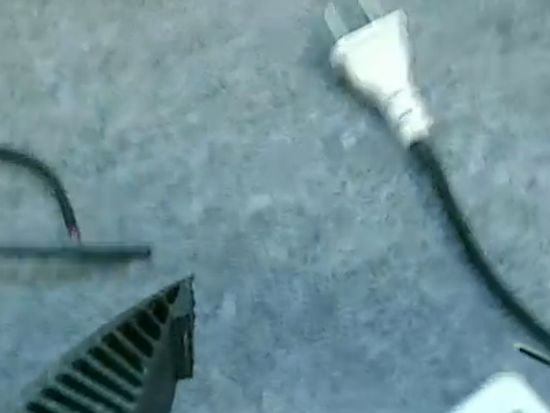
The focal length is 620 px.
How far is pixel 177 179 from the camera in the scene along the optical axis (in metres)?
0.24

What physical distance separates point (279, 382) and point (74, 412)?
0.379 ft

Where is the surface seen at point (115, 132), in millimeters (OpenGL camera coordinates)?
(-67, 31, -256)

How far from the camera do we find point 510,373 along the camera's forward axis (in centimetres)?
19.0

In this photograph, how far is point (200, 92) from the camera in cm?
25.8

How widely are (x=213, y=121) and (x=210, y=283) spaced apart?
6.9 cm

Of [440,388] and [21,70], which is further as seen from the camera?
[21,70]

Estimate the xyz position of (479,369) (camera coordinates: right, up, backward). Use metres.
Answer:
(0.061, -0.049, -0.192)

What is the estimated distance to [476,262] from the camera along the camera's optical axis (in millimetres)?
207

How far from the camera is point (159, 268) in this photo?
0.23 metres

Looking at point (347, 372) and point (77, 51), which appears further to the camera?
point (77, 51)

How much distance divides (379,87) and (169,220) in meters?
0.10

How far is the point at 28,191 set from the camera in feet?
0.82

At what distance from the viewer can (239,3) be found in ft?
0.91

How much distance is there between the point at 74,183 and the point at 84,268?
0.04 meters

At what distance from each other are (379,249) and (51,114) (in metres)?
0.15

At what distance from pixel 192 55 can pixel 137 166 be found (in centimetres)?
5.7

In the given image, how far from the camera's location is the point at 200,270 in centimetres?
22.3

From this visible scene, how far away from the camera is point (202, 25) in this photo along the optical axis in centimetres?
27.4

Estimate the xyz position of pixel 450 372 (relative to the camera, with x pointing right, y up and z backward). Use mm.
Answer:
(53, -50, -193)
